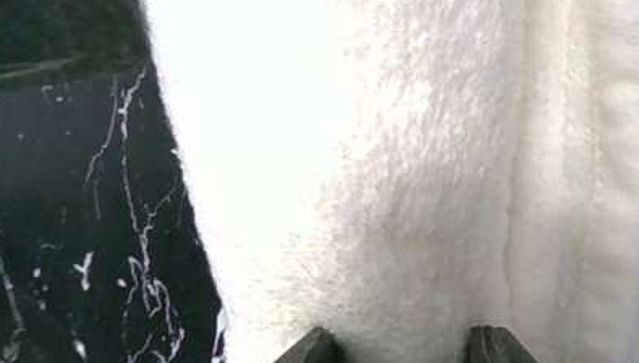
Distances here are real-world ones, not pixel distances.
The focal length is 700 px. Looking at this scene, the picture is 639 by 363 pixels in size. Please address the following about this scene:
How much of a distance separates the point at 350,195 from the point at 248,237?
23 millimetres

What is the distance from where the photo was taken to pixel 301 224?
0.130 meters

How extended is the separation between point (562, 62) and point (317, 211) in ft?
0.181

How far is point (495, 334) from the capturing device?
0.128 m

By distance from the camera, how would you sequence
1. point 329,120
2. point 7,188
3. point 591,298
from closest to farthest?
1. point 329,120
2. point 591,298
3. point 7,188

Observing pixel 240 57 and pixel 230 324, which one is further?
pixel 230 324

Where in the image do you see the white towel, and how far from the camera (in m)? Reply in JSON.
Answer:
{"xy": [402, 73], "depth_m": 0.119}

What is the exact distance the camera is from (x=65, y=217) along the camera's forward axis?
273 millimetres

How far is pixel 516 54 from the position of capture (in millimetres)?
127

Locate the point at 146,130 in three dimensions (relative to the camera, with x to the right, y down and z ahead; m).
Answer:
(-0.053, -0.015, 0.238)

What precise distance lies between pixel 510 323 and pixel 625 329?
0.082 feet

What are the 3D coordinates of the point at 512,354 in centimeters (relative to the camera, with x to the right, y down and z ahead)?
(3.3, 2.9, 11.5)

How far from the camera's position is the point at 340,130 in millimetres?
123

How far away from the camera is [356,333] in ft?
0.443

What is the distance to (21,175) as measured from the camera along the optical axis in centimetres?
28.6

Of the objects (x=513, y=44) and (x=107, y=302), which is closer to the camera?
(x=513, y=44)

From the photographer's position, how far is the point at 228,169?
133 millimetres

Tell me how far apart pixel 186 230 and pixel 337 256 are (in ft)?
0.371
